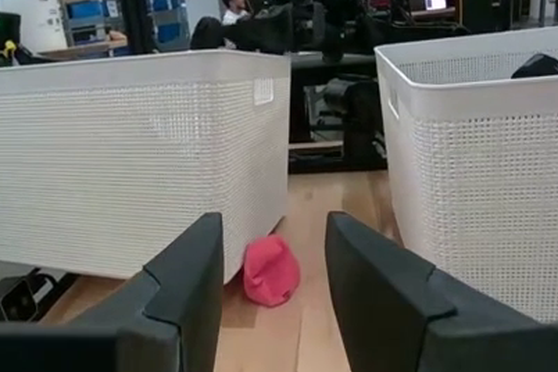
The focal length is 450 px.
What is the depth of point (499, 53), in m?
0.550
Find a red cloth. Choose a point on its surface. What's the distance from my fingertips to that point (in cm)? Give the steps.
Where the fingertips would meet: pixel (271, 233), depth ≈ 10.9 cm
Red cloth: pixel (269, 260), depth ≈ 47.1 cm
Forward = object depth - fingertip depth = 47.1 - 10.9 = 36.2 cm
Right of the fingertips ≈ 3.3 cm
Down from the fingertips ≈ 8.9 cm
Distance = sqrt(forward^2 + right^2 + down^2) = sqrt(36.2^2 + 3.3^2 + 8.9^2) = 37.4 cm
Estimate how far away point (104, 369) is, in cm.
3.7
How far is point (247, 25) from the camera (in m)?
0.611
